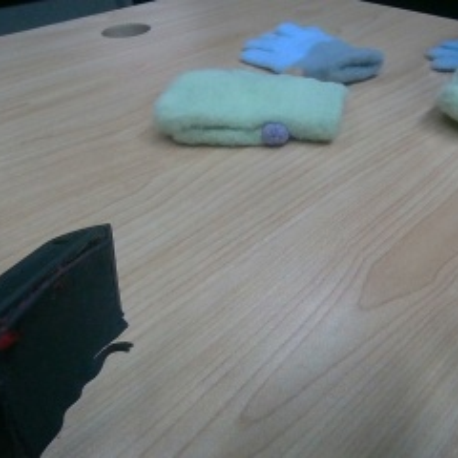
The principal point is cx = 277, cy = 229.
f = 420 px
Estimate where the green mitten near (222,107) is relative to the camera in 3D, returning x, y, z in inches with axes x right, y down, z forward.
(-1.2, -2.8, 9.4)
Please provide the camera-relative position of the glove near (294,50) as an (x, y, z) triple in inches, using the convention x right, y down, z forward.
(0.6, -5.8, 13.3)
